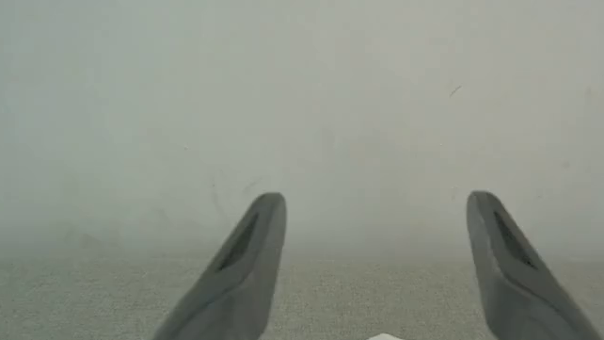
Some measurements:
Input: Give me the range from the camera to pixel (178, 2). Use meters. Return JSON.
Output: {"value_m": 0.388}
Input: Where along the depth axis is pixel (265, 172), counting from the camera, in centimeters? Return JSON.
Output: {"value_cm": 49.6}
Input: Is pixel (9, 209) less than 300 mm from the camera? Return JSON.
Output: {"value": false}
